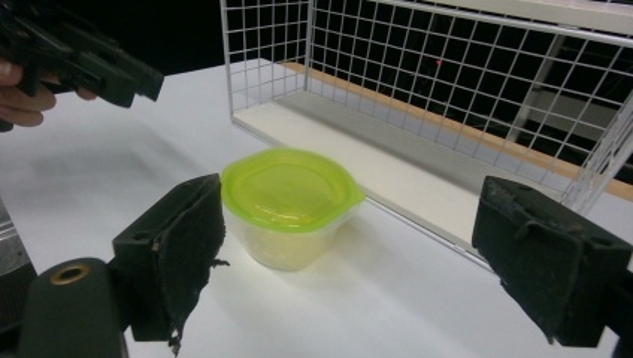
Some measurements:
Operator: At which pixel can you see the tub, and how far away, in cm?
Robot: (287, 202), 25 cm
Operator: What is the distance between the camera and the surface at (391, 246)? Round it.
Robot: 29 cm
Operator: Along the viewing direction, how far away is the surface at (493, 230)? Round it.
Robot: 8 cm
